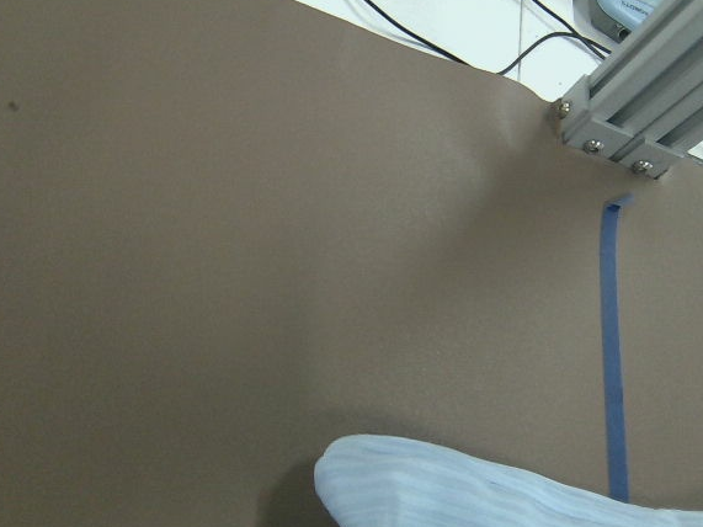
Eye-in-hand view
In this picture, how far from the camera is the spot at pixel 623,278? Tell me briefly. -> I'd say 0.289 meters.
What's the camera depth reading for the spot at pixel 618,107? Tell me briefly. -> It's about 0.286 meters away.
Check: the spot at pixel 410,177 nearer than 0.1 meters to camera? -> No.
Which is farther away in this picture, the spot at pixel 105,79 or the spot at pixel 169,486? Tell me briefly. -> I'd go with the spot at pixel 105,79.
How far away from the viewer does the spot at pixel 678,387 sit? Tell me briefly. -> The spot at pixel 678,387 sits about 0.271 meters away.
